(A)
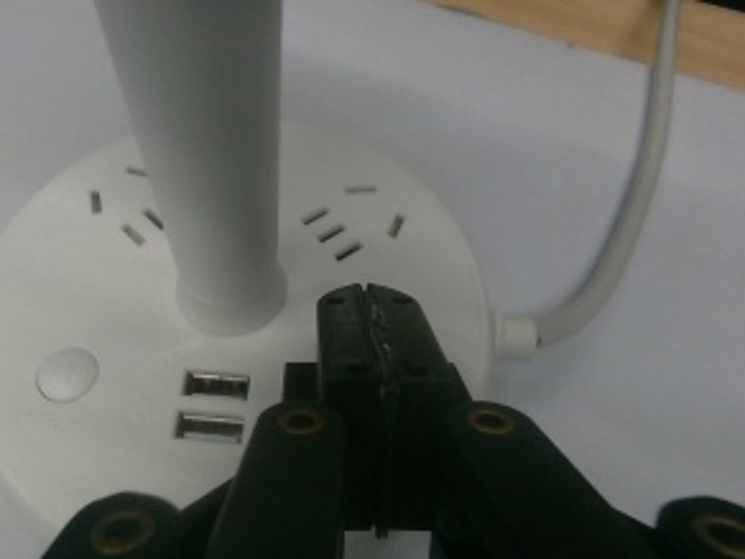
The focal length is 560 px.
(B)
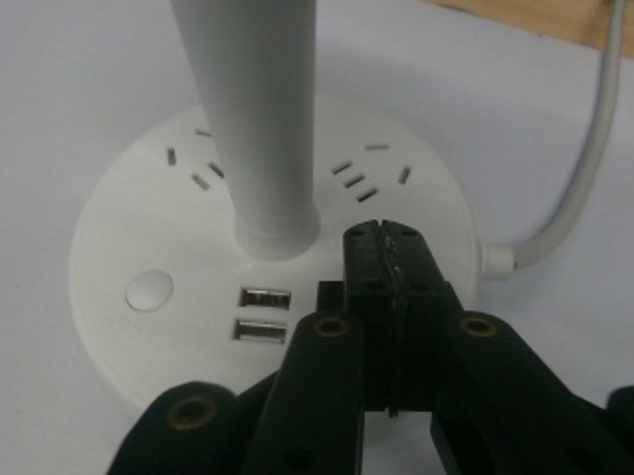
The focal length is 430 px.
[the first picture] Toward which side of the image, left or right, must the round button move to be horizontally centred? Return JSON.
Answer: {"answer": "right"}
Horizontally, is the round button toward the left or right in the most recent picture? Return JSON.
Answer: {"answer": "left"}
